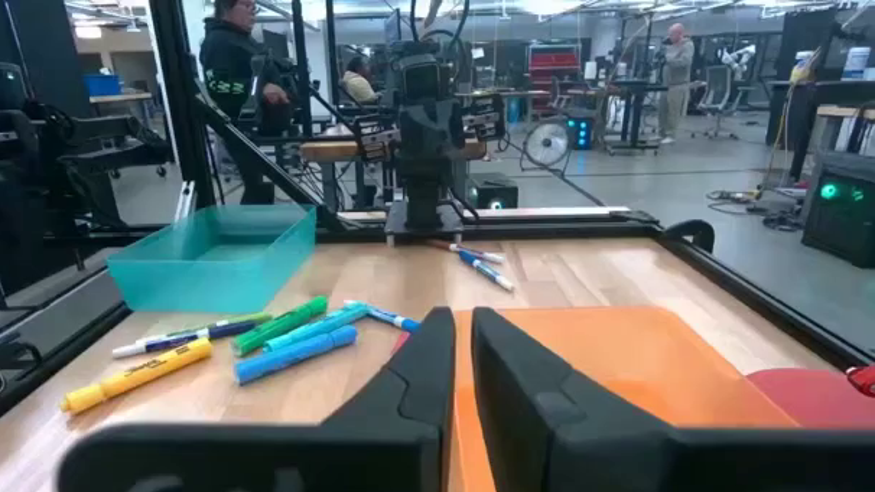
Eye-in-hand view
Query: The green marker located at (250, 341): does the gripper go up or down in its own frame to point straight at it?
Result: down
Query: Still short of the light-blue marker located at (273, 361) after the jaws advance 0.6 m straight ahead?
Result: nope
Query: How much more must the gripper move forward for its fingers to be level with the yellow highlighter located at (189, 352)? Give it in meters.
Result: 0.276 m
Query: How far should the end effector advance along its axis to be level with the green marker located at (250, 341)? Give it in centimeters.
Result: 29.6 cm
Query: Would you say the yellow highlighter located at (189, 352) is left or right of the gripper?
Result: left
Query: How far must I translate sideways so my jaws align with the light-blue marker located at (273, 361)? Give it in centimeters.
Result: 13.5 cm to the left
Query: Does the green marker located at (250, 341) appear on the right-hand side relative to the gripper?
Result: nope
